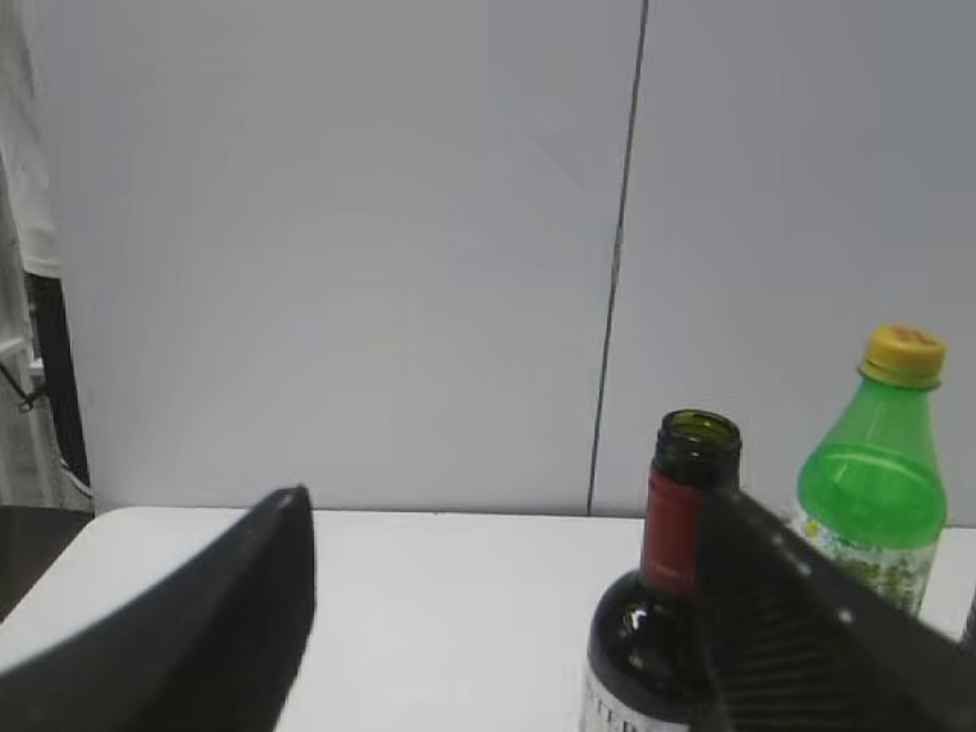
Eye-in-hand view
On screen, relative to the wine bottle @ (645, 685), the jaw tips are higher.
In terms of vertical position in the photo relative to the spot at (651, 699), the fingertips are further up.
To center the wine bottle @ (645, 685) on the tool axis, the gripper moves 51 mm to the right and 136 mm down.
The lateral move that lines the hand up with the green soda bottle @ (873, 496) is 169 mm to the right.
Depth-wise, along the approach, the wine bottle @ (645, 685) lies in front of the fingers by 108 mm.
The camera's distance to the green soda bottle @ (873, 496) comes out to 343 mm.
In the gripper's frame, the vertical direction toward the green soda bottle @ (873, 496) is down.
